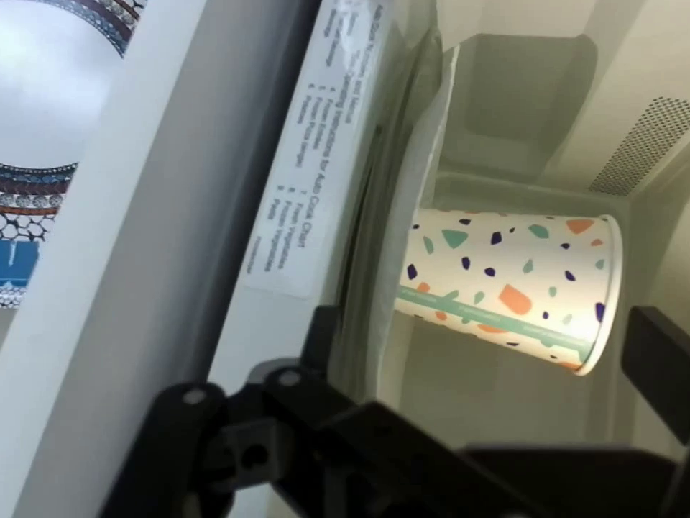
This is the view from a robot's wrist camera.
Depth of pixel x=279, y=132 from the viewer? Roughly is fine. Write numbers in words.
=> Twenty-five centimetres
What's the depth of pixel x=228, y=385 in this frame? Roughly is fine. Write numbers in words.
=> Seventeen centimetres
what is distance of pixel x=188, y=308 to the camera
Roughly is fine. Write numbers in words.
=> Nineteen centimetres
What's the range from the camera to pixel x=248, y=94? Roughly is fine. Write numbers in words.
=> Twenty-one centimetres
Given 6 centimetres, is pixel x=162, y=405 nearer the camera than that? (yes/no)
=> No
distance from pixel x=279, y=132 to pixel x=188, y=308? Roughly is fine. Write numbers in words.
=> Ten centimetres
For this image, determine the depth of pixel x=310, y=193. Roughly is fine. Write numbers in words.
=> Nineteen centimetres
